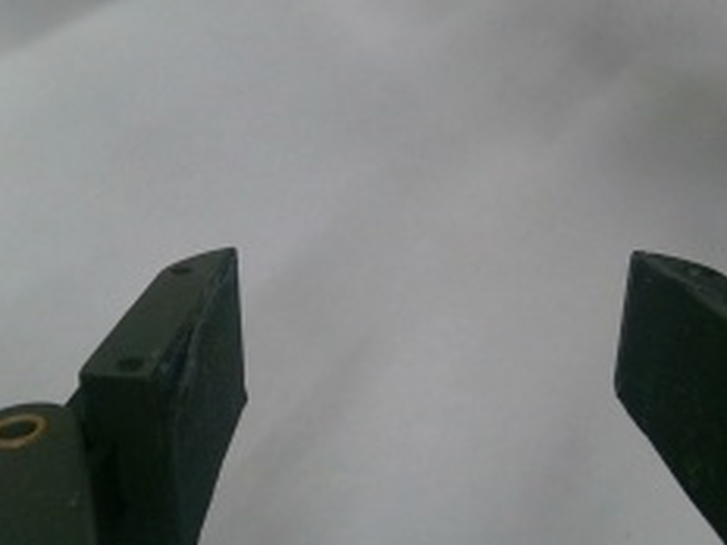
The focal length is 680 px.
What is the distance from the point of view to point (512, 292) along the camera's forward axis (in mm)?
196

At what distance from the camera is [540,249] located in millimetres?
207

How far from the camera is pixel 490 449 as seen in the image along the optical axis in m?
0.171

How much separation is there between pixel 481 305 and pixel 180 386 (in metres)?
0.129

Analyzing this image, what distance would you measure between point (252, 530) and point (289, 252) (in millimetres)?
71

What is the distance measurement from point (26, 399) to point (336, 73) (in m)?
0.132

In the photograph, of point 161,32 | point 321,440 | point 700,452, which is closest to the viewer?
point 700,452

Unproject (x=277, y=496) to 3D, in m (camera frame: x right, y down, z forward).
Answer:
(-0.019, 0.050, 0.151)

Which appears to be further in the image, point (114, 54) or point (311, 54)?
point (311, 54)

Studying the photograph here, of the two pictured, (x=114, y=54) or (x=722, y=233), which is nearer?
(x=114, y=54)

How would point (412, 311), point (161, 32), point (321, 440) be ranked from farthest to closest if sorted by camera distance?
point (161, 32) > point (412, 311) > point (321, 440)

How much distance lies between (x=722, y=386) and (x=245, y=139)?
0.484 ft

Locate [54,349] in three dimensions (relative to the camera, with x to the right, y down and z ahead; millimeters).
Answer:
(-70, 17, 153)

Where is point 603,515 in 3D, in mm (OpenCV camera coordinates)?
(61, 62, 171)

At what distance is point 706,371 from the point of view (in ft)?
0.274

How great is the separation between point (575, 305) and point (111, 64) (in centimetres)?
15.1

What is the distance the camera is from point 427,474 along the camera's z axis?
0.163m

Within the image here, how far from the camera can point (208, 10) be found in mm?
216

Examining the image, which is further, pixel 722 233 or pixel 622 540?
pixel 722 233

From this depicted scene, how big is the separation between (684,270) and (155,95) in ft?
0.501

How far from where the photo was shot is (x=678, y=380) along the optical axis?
90mm

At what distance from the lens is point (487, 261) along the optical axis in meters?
0.199

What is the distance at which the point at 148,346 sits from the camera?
0.240 feet
